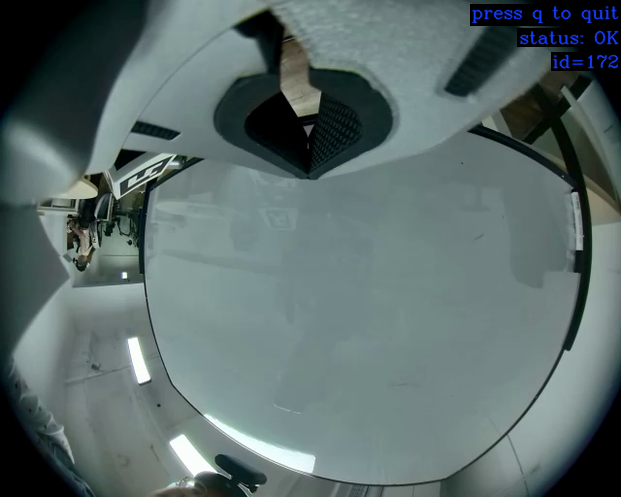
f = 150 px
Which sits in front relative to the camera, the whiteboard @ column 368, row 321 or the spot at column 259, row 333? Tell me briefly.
The whiteboard @ column 368, row 321, by the look of it.

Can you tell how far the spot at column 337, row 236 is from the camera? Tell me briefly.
The depth is 17.0 cm.

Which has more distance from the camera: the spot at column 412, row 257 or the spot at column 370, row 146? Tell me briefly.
It would be the spot at column 412, row 257.

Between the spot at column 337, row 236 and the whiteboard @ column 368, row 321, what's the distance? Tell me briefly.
It's about 10.6 cm.

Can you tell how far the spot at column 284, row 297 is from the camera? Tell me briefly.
Estimated at 18.8 cm.

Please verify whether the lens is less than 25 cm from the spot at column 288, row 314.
yes

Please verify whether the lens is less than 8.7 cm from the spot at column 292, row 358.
no

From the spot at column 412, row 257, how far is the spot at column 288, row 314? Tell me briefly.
Roughly 16.7 cm in a straight line.

